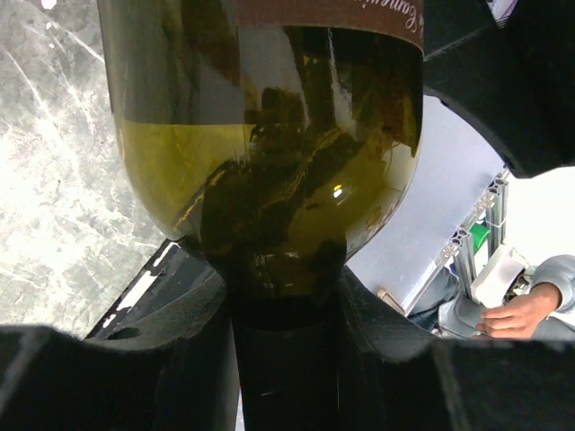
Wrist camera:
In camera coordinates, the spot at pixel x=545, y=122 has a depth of 12 centimetres.
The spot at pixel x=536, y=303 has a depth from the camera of 72 centimetres.
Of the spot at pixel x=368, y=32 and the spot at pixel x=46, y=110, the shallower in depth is the spot at pixel x=368, y=32.
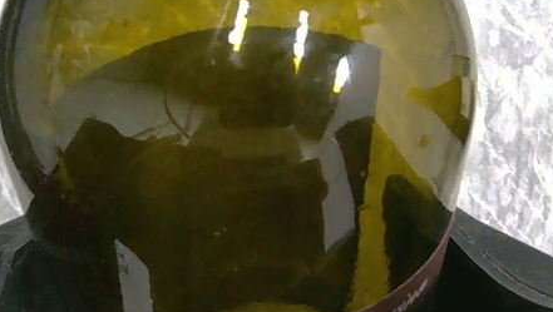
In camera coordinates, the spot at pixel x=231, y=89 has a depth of 6 centimetres.
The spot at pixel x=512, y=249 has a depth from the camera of 9 centimetres.
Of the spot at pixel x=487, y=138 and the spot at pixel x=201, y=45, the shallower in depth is the spot at pixel x=201, y=45.
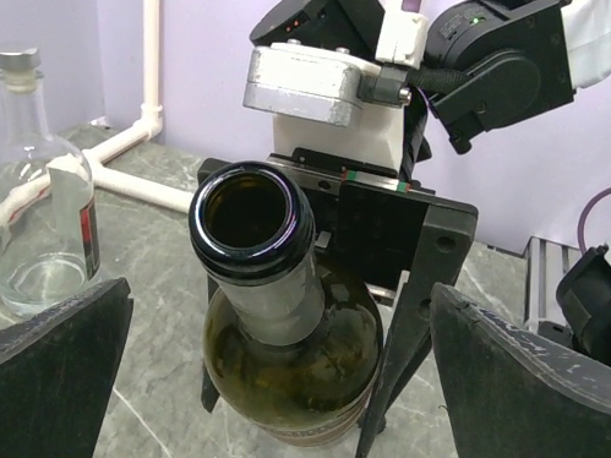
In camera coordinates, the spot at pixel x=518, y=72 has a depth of 27 centimetres.
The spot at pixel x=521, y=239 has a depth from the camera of 75 centimetres.
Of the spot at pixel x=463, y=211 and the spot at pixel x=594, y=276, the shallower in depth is the spot at pixel x=463, y=211.
